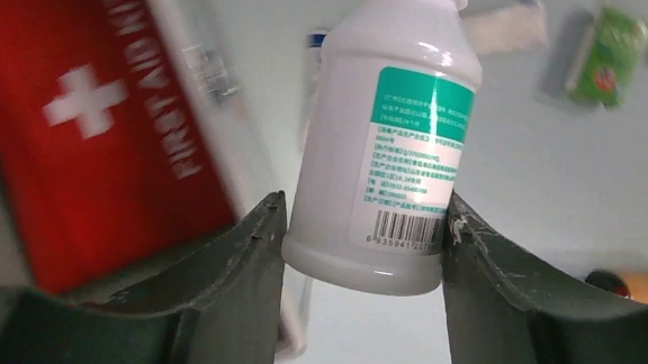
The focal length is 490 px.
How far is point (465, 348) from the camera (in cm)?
10.4
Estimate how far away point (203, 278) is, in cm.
8.3
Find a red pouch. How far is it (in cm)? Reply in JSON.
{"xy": [42, 29], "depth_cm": 25.3}
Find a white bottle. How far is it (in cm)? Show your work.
Location: (399, 75)
Edge pixels: (319, 84), (468, 115)
Size in the image = √((468 − 319)² + (115 − 84)²) = 152 px
Physical size ≈ 3.9 cm
Depth = focal length × physical size / size in the image = 490 × 3.9 / 152 = 12.6 cm
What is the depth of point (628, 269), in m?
0.347
